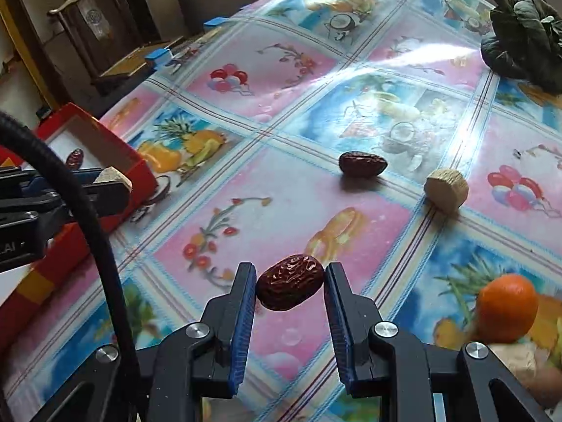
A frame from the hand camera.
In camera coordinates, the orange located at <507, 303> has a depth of 10 cm.
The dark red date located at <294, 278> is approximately 2 cm in width.
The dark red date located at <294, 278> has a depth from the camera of 11 cm.
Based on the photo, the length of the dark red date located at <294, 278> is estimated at 3 cm.
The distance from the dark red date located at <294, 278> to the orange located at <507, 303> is 10 cm.
